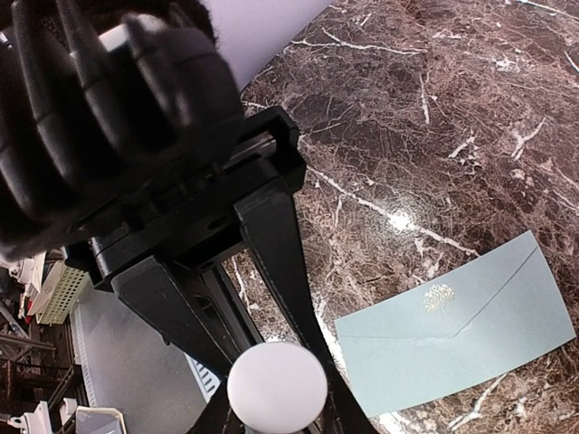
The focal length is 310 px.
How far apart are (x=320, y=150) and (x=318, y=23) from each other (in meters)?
0.321

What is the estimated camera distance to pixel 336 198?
1.199 feet

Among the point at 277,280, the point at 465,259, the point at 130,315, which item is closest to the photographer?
the point at 277,280

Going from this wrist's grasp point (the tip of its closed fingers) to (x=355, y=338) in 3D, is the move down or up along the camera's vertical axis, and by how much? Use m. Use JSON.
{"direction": "down", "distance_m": 0.069}

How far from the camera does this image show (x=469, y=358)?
22.0 cm

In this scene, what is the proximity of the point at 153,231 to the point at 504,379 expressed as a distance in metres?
0.291

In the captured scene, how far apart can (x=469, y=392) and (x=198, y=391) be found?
0.335m

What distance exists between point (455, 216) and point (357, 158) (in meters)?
0.141

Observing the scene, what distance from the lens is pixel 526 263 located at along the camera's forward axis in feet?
0.716

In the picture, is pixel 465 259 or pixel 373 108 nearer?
pixel 465 259

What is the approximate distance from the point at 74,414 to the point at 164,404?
364 millimetres

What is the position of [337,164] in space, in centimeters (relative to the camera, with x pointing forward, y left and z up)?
(38.2, -7.2, 6.7)

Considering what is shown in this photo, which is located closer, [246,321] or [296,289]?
[296,289]

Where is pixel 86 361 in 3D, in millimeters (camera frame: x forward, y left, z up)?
(574, 455, -336)

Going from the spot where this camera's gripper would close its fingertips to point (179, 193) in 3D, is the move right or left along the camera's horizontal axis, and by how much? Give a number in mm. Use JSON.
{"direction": "left", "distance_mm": 34}

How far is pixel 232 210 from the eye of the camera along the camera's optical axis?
104mm

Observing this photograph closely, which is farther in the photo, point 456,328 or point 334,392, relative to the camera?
point 456,328

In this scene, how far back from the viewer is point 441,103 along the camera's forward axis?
32.6cm

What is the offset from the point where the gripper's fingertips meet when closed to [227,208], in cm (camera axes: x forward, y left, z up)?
(0.8, 1.8, 5.5)

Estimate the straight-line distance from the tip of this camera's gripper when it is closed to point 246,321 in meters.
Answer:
0.294

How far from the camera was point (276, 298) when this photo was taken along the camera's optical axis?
0.104 metres

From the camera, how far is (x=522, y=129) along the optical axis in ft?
0.843

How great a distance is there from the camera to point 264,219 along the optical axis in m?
0.100

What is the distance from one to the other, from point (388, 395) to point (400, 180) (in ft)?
0.739

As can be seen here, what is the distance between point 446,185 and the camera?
29.2 cm

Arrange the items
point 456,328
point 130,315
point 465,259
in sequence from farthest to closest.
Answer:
1. point 130,315
2. point 465,259
3. point 456,328

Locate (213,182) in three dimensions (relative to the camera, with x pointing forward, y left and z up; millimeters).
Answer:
(101, 23, 12)
